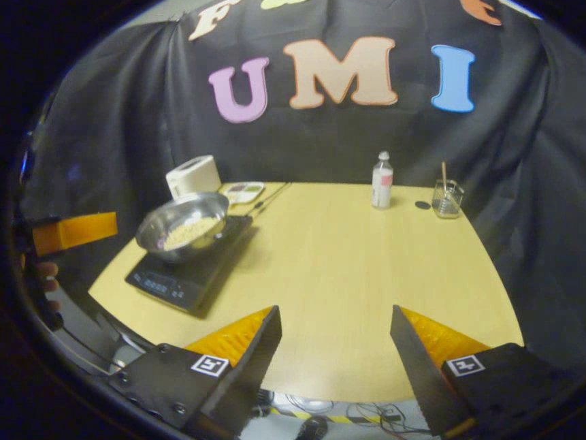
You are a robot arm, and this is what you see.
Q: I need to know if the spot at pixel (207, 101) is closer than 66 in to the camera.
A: yes
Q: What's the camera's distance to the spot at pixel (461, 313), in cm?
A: approx. 29.6 cm
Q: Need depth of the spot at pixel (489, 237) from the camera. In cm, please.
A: approx. 70.4 cm
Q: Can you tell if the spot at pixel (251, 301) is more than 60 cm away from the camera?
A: no
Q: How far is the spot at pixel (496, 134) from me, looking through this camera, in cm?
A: approx. 47.4 cm
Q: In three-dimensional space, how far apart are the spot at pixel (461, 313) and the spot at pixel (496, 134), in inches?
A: approx. 28.9 in
